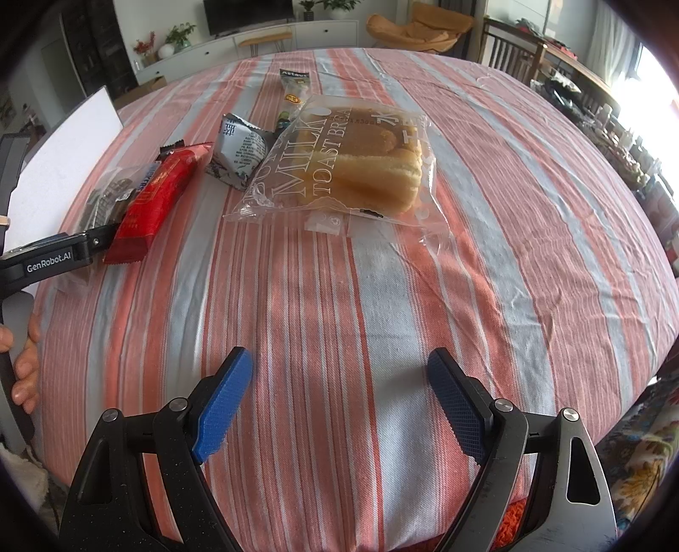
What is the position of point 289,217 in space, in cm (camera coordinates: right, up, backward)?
(-3.0, 4.1, -16.2)

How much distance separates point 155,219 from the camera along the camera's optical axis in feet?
0.467

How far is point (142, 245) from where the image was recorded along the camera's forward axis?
132mm

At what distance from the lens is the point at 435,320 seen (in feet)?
0.417

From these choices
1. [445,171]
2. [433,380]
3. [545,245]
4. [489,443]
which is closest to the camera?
[489,443]

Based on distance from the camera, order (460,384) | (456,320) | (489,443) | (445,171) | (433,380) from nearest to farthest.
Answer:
(489,443) → (460,384) → (433,380) → (456,320) → (445,171)

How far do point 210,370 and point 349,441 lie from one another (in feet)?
0.249

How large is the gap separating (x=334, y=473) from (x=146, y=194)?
0.669 feet

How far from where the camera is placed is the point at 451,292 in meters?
0.134

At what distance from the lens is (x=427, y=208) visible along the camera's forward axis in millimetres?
162

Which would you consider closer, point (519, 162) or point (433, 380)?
point (433, 380)

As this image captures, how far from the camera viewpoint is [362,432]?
0.103m

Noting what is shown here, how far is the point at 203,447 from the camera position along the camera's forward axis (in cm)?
5.7

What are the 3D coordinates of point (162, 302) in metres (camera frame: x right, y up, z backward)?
(-0.107, -0.013, -0.135)

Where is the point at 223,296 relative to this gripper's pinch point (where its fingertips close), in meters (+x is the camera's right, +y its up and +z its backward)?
(-0.064, 0.028, -0.007)

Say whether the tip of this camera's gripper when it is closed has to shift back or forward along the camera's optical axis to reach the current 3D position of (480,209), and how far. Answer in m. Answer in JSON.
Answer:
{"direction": "forward", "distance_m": 0.035}

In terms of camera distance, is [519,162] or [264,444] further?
[519,162]

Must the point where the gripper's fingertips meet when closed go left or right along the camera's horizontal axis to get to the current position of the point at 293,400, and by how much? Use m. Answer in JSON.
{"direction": "left", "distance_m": 0.021}

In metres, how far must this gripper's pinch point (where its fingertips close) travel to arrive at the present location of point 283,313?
0.034

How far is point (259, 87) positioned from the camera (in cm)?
28.8

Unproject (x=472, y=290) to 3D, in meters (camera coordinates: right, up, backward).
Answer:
(0.077, -0.005, -0.134)

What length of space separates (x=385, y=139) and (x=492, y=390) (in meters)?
0.143

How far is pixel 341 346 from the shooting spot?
0.123 meters

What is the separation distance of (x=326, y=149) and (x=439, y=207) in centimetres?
8.8

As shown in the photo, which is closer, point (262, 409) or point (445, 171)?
point (262, 409)

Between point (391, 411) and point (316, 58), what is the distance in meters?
0.542

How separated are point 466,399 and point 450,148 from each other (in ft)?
0.694
